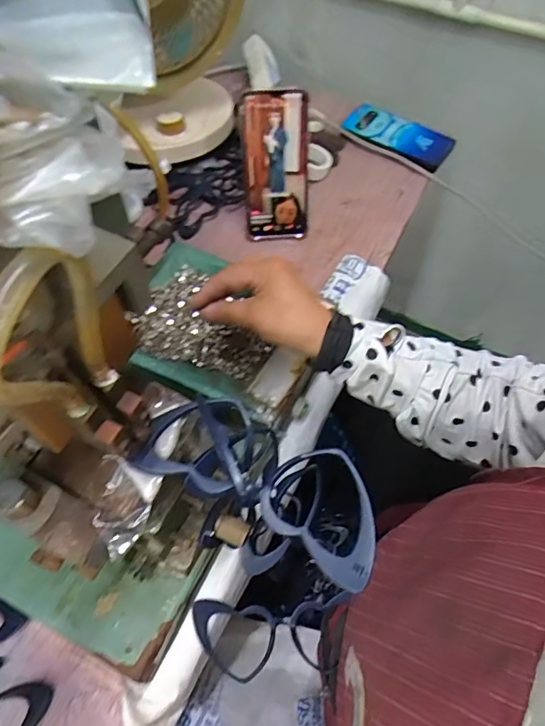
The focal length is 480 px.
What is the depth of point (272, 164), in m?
0.569
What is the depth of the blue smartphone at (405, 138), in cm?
71.6
